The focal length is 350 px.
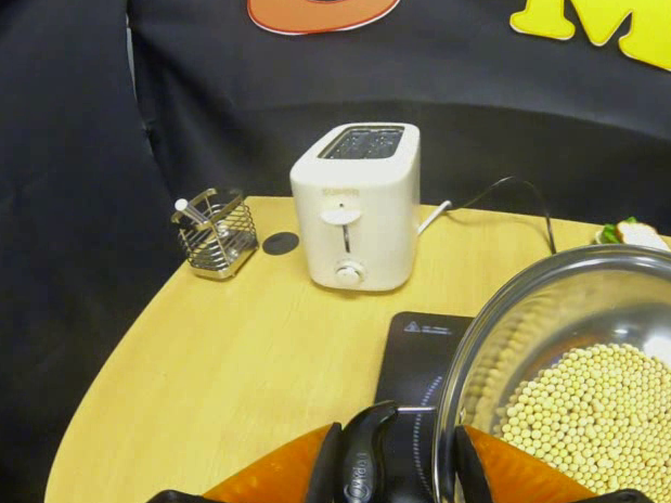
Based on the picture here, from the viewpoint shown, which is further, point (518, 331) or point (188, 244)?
point (188, 244)

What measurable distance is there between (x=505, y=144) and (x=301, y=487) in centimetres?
58.2

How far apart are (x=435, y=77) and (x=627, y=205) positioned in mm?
453

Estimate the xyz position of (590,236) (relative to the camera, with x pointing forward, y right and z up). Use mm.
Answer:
(434, 392, 35)

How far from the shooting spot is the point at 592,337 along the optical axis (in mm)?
189

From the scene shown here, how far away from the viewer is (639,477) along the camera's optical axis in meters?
0.104

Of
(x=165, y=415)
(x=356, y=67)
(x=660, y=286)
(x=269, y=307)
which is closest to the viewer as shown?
(x=660, y=286)

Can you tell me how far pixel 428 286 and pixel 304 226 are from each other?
0.161m

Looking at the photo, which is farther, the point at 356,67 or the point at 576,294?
the point at 356,67

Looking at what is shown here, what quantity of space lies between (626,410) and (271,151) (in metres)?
0.653

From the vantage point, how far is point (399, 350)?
257 mm

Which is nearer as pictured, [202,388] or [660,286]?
[660,286]

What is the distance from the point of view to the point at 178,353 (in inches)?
13.19

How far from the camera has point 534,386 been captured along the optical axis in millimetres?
180

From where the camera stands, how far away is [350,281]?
0.361 m

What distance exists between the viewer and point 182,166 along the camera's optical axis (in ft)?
2.168

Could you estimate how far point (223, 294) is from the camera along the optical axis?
0.407m

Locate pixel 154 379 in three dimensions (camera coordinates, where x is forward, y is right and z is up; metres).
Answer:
(0.308, -0.200, -0.144)

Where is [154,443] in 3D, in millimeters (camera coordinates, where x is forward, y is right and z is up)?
(244, -183, -191)

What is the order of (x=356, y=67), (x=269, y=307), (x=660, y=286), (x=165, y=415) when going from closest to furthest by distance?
(x=660, y=286) → (x=165, y=415) → (x=269, y=307) → (x=356, y=67)

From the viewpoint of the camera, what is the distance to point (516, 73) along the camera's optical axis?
0.425 m

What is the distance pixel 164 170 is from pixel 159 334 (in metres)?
0.431

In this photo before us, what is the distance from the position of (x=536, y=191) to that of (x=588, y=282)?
42.6cm
